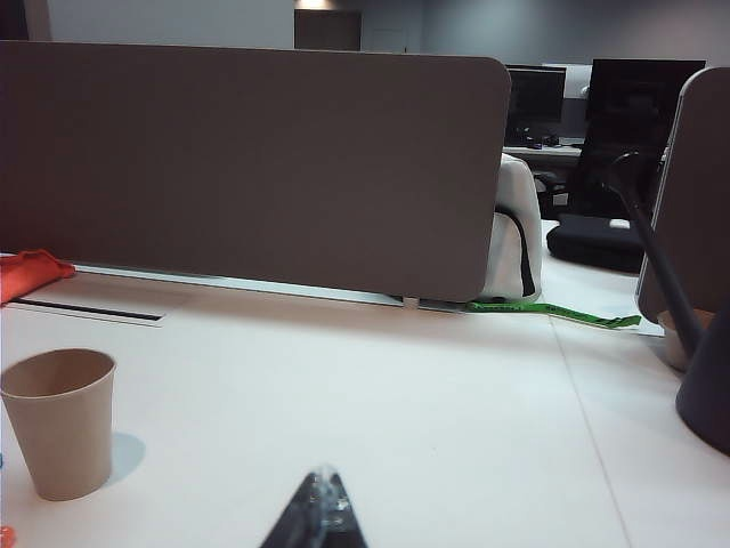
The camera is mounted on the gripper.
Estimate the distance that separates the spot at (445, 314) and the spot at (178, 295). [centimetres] 39.1 cm
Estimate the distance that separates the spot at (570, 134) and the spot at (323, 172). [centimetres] 390.0 cm
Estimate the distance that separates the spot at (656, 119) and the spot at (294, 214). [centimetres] 287.2 cm
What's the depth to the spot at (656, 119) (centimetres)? 291.0 cm
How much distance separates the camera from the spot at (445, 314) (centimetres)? 74.2 cm
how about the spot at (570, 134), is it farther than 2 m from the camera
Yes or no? yes
